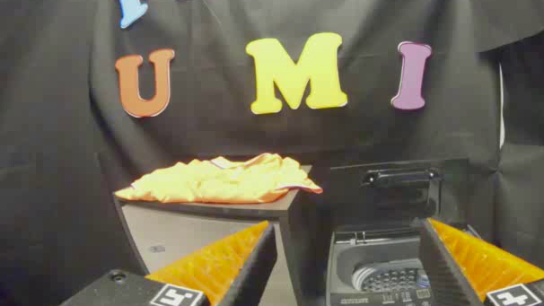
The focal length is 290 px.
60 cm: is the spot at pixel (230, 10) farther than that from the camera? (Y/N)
Y
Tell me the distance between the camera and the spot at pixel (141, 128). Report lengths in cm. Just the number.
120.1
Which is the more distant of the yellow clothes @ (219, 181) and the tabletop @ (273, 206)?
yellow clothes
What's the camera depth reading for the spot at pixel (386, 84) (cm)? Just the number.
98.4
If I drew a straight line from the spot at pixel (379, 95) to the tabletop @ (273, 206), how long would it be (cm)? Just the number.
73.7
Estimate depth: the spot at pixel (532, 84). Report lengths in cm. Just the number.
64.1
